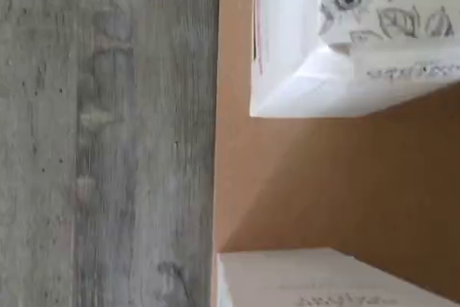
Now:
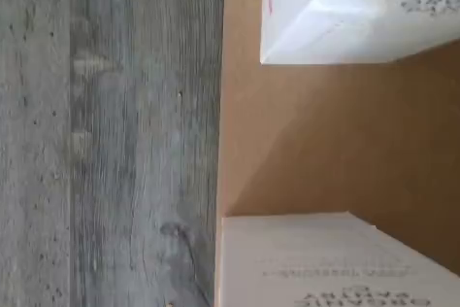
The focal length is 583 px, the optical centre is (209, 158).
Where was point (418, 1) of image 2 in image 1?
[379, 71]
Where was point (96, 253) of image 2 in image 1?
[97, 290]
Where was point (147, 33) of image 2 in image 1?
[146, 89]
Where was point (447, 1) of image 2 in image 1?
[401, 71]
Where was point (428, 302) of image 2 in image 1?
[395, 301]
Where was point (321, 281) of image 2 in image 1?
[311, 291]
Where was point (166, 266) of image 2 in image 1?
[162, 303]
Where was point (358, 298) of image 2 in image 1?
[341, 300]
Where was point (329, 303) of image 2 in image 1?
[318, 303]
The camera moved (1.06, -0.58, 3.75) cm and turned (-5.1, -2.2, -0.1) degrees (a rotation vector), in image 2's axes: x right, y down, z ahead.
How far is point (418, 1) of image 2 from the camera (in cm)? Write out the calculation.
Match in image 1: (379, 71)
Lens distortion: small
Without the rotation = (379, 71) rotated by (5.1, 2.2, 0.1) degrees = (407, 16)
Shift in y = 16 - 1 = 15 px
Pixels from centre = 16 - 158 = -142 px
Depth = (focal length * move down - pixels from centre * move ahead) / shift = (583 * (-0.58) - (-142) * 3.75) / 15 = (-338.14 - (-532.5)) / 15 = 194.36 / 15 = 13.0 cm
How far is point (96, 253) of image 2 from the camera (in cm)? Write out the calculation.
Match in image 1: (97, 290)
Lens distortion: small
Without the rotation = (97, 290) rotated by (5.1, 2.2, 0.1) degrees = (121, 236)
Shift in x = 121 - 96 = 25 px
Pixels from centre = 121 - 209 = -88 px
Depth = (focal length * move right - pixels from centre * move ahead) / shift = (583 * 1.06 - (-88) * 3.75) / 25 = (617.98 - (-330)) / 25 = 947.98 / 25 = 37.9 cm
